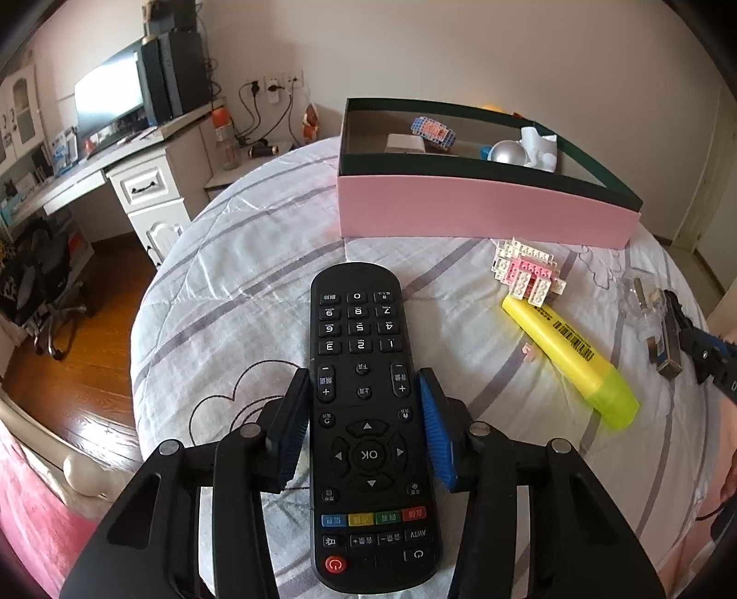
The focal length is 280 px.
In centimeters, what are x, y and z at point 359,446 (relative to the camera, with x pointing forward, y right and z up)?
(9.1, -0.1, -5.0)

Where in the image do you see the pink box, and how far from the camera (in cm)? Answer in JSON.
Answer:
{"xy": [484, 217], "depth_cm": 17.6}

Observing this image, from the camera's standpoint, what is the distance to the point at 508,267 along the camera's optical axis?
0.450 feet

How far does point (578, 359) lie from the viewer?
107 mm

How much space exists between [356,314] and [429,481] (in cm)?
7.7

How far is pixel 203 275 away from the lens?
160mm

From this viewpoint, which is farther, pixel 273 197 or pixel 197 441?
pixel 273 197

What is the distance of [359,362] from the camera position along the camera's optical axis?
0.370 feet

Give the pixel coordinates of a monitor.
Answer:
(111, 106)

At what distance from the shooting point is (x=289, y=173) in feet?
0.84

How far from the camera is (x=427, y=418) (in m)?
0.09

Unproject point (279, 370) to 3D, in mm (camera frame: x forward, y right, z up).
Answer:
(120, -36, -30)

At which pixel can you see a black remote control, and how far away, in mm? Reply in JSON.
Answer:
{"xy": [359, 323], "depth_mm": 124}

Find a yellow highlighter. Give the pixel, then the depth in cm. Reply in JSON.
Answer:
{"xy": [567, 350], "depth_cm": 11.2}

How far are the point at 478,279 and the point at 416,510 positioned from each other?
12.9cm

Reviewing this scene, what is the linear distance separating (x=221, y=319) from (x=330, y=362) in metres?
0.07

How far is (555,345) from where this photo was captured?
0.383 feet

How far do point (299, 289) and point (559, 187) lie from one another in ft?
0.63

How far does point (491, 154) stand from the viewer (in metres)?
0.23

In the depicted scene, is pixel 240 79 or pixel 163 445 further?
pixel 240 79

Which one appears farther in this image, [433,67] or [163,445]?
[433,67]
